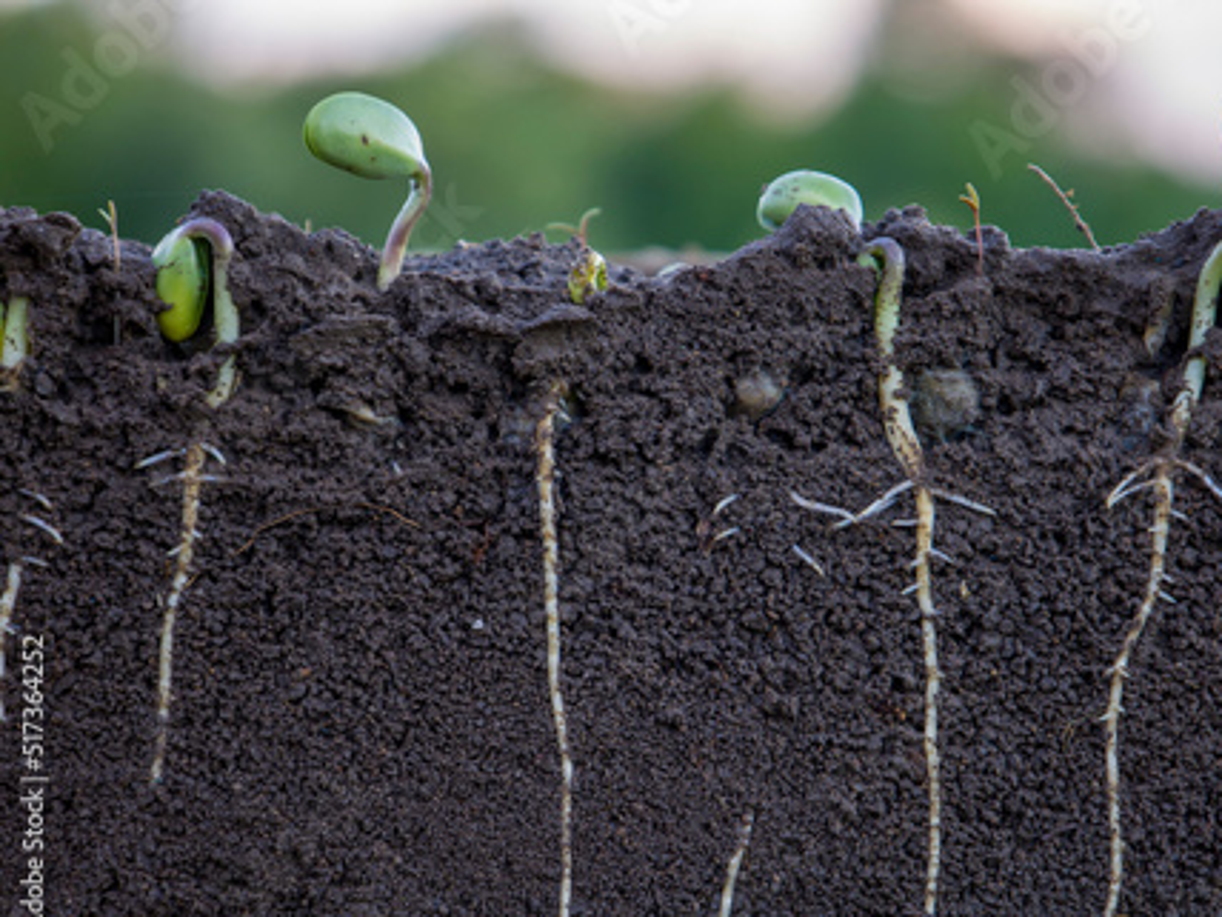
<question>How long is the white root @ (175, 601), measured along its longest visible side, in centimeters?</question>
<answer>3.6 cm</answer>
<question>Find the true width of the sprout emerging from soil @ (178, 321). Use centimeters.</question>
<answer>1.0 cm</answer>
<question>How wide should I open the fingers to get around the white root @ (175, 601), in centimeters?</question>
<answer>0.2 cm</answer>
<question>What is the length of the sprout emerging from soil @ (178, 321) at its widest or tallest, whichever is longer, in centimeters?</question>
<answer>5.9 cm</answer>
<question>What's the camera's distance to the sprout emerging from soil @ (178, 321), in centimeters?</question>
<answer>18.3 cm</answer>
